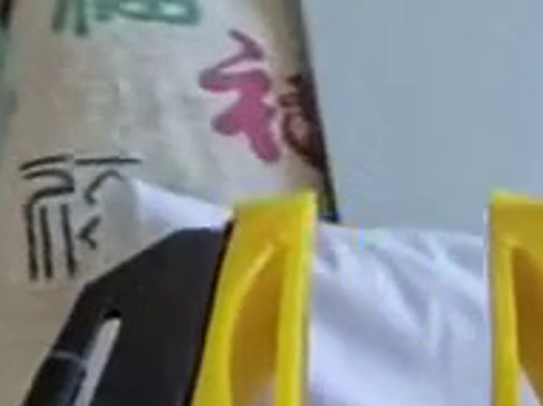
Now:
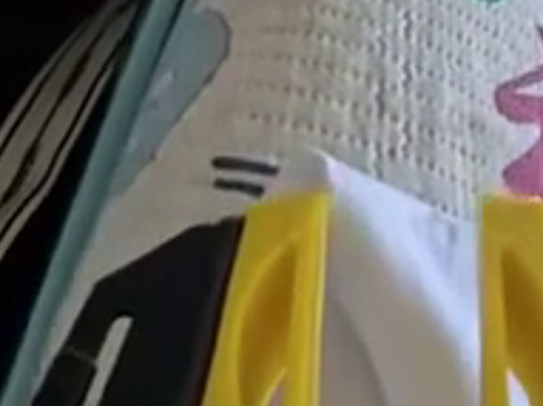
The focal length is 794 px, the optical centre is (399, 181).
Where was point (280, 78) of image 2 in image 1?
[51, 111]
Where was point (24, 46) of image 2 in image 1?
out of view
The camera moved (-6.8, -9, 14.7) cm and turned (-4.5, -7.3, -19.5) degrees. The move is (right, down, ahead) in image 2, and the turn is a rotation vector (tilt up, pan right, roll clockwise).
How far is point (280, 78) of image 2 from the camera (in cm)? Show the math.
Same point in image 1: (51, 111)
Lens distortion: too large to triangulate
Depth by eye ≈ 29.4 cm
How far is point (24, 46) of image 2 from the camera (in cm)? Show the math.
Same point in image 1: out of view, so can't triangulate
Depth by eye ≈ 46.1 cm
